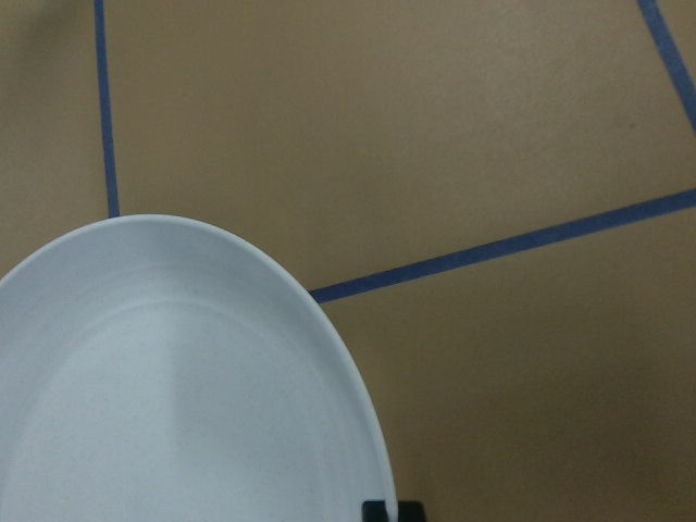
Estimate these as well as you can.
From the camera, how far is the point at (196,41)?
409mm
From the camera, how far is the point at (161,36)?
421mm
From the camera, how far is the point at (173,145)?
394mm
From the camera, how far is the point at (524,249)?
299mm
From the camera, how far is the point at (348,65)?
362mm
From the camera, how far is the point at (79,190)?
415mm
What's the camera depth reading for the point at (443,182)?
323mm
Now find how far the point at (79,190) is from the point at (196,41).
155mm
